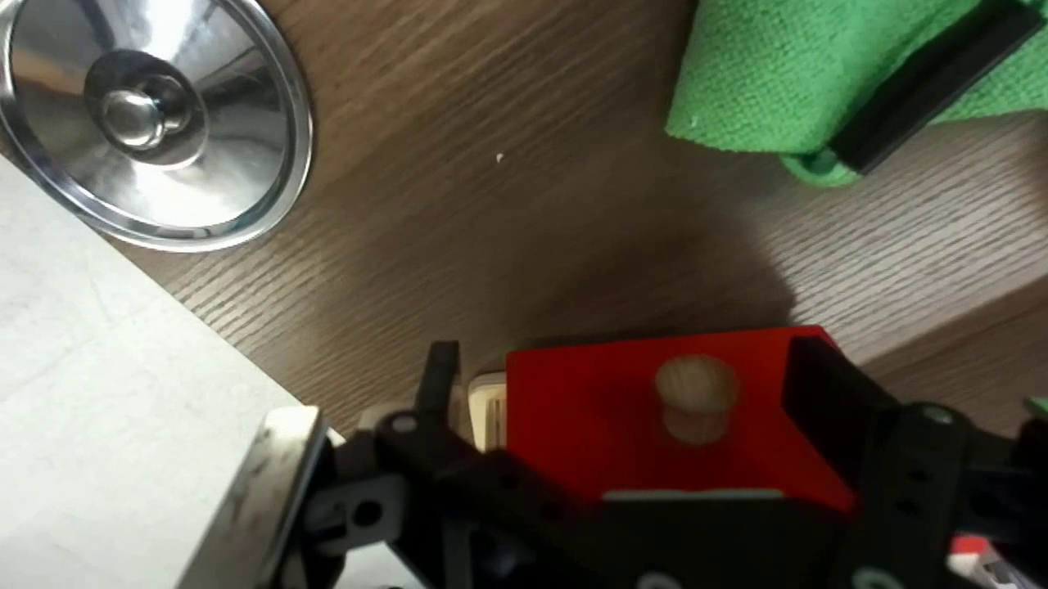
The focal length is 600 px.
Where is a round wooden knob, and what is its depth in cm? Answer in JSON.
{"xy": [696, 393], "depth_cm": 16.2}
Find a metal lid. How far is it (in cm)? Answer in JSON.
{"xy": [156, 123], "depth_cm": 18.7}
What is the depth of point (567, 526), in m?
0.08
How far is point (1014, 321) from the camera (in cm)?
22.8
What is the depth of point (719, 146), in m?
0.17
